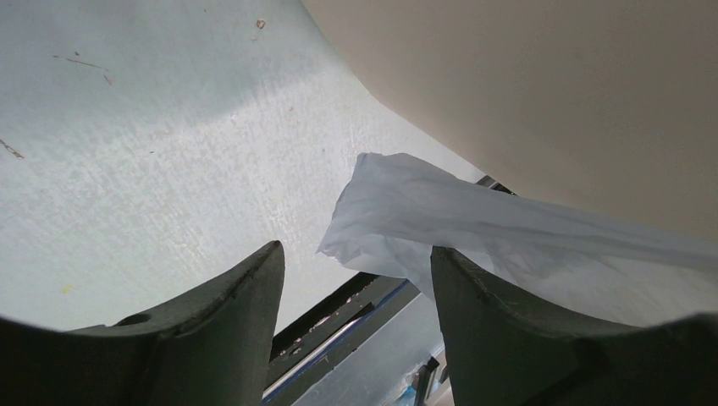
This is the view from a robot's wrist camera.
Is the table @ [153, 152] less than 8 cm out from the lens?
no
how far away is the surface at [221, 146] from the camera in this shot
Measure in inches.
7.2 in
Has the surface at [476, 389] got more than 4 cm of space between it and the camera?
yes
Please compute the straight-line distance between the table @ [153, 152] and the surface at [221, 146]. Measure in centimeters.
3.1 cm
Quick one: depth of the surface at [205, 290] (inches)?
3.7 in
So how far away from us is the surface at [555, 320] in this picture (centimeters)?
6.8 cm
